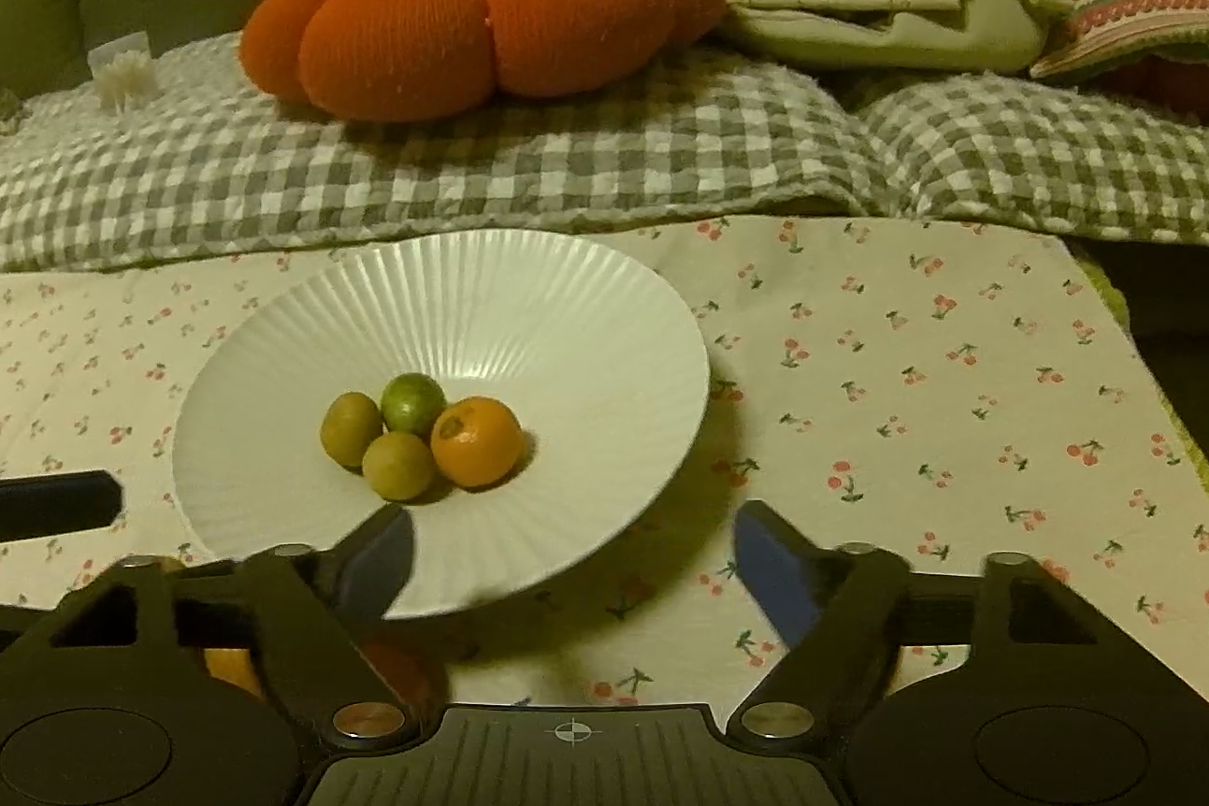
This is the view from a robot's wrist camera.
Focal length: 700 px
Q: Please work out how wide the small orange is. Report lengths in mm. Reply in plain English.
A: I'd say 34 millimetres.
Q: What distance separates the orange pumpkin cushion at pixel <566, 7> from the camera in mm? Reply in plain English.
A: Estimated at 371 millimetres.
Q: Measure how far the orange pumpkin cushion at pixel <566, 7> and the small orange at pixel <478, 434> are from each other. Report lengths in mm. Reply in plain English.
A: My estimate is 261 millimetres.
